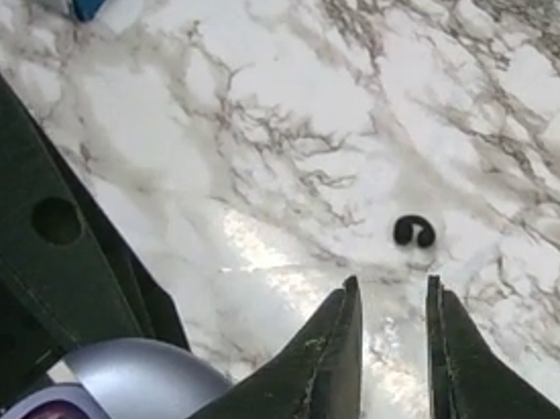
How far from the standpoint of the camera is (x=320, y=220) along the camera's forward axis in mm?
513

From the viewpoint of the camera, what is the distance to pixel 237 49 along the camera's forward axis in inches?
22.68

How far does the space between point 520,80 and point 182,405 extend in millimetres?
454

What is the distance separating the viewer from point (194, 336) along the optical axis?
1.623ft

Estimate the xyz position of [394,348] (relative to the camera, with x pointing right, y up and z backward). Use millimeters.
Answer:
(68, -83, -472)

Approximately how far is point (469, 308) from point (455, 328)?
0.368 metres

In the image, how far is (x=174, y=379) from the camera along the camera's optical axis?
0.138 metres

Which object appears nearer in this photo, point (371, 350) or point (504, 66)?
point (371, 350)

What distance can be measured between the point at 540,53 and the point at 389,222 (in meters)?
0.167

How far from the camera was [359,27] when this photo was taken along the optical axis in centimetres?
57.1

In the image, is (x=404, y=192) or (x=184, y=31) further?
(x=184, y=31)

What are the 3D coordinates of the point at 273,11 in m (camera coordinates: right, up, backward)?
(-0.003, 0.143, -0.586)

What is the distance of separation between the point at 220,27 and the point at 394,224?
0.653 feet

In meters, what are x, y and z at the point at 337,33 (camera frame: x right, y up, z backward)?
(0.041, 0.125, -0.571)

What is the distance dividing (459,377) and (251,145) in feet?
1.482

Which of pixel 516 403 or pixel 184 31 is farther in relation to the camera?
pixel 184 31

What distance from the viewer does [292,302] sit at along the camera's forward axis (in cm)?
49.4

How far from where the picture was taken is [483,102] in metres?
0.532

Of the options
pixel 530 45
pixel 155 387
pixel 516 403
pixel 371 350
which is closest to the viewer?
pixel 516 403

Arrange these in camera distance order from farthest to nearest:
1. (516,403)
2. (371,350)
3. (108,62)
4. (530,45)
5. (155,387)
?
(108,62) > (530,45) > (371,350) > (155,387) > (516,403)

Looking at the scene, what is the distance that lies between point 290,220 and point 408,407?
0.458ft

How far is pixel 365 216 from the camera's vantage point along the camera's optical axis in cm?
51.0

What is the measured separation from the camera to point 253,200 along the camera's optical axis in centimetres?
52.6
